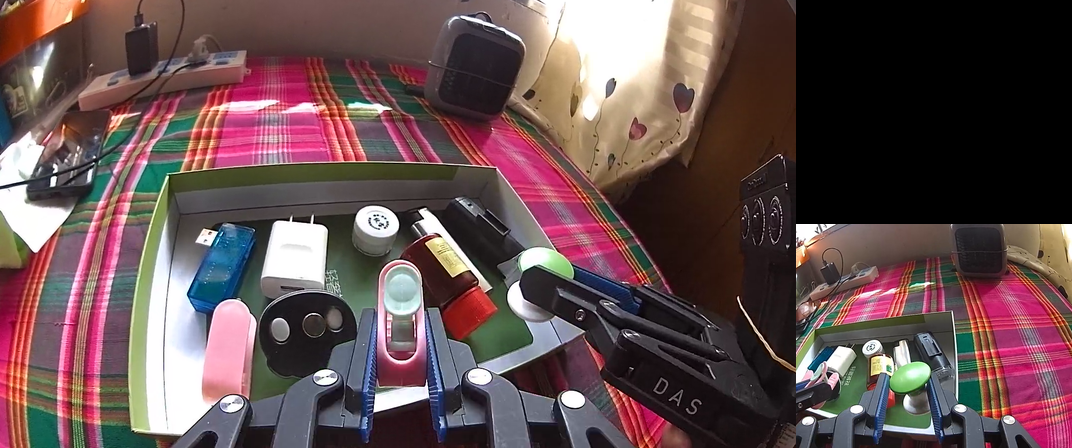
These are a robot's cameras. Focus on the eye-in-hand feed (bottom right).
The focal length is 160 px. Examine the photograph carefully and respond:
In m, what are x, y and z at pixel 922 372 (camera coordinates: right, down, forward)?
(-0.008, 0.027, 0.116)

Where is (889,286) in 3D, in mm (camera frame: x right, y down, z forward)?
(-105, -123, 377)

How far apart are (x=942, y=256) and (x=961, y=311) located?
30.2 centimetres

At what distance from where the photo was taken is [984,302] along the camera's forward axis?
0.884 feet

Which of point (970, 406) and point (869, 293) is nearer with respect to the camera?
point (970, 406)

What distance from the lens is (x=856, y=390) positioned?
17.7 cm

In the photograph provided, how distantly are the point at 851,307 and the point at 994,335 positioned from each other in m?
0.298

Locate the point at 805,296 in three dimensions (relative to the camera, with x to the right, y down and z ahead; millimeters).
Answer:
(-533, -173, 517)

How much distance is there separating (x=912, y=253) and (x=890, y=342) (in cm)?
39.3

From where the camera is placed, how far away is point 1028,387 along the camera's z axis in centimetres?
15.2

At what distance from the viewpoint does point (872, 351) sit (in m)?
0.197

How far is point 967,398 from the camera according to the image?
0.158m

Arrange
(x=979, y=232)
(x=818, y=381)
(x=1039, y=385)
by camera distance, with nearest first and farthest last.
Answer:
(x=818, y=381)
(x=1039, y=385)
(x=979, y=232)

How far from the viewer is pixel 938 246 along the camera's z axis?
0.476 m

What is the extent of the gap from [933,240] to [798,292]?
568 millimetres

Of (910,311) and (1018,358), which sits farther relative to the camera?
(910,311)

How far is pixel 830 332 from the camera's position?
239mm

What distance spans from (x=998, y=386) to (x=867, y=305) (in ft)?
0.963

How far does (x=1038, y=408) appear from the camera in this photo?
0.434 feet

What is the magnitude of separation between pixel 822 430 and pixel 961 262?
0.351m

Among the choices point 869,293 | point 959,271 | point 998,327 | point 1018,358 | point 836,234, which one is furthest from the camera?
point 836,234

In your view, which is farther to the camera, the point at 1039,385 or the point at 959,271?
the point at 959,271

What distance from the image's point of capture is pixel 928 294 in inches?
12.41
